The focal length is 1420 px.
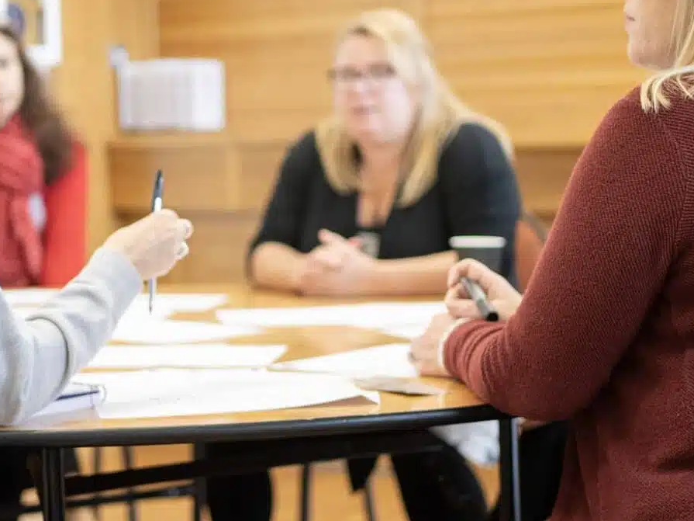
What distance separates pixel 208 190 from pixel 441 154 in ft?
6.56

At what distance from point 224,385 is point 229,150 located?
3.01 metres

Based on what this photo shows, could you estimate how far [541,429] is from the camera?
237cm

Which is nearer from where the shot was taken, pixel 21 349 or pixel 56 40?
pixel 21 349

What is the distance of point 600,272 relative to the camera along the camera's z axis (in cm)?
131

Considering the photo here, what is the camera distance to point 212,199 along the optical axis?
4633mm

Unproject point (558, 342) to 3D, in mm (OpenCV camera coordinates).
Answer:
(197, 77, 1355)

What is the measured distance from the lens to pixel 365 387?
1587mm

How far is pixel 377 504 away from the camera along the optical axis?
397 cm

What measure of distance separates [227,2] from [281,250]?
2.43 meters

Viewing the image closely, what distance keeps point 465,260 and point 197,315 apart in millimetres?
604

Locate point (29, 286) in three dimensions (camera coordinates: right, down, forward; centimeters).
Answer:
(-73, 6, 322)

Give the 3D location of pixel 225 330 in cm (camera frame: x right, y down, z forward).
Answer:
(-18, 10, 209)

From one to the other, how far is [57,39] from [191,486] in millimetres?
2428

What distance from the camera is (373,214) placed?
2815 mm

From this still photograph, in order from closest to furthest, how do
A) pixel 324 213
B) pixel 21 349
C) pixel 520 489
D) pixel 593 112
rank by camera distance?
1. pixel 21 349
2. pixel 520 489
3. pixel 324 213
4. pixel 593 112

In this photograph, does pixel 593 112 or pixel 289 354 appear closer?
pixel 289 354

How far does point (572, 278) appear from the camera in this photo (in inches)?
52.2

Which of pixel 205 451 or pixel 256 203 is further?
pixel 256 203

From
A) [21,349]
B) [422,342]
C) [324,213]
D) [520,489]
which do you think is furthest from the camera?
[324,213]

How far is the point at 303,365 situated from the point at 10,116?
1858 millimetres

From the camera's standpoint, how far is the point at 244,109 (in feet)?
16.2

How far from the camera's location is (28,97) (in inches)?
134
